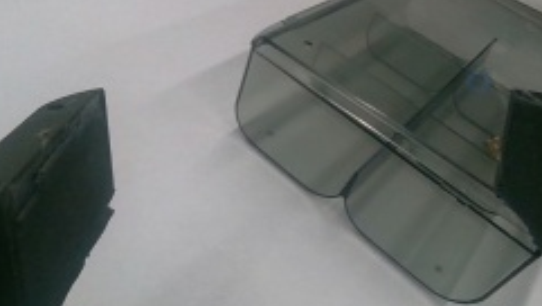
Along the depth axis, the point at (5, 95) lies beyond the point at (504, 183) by 10.0 cm.
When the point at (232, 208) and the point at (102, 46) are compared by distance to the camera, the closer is the point at (232, 208).
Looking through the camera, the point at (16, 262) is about 6.6 cm away.
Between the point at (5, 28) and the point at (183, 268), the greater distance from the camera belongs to the point at (5, 28).
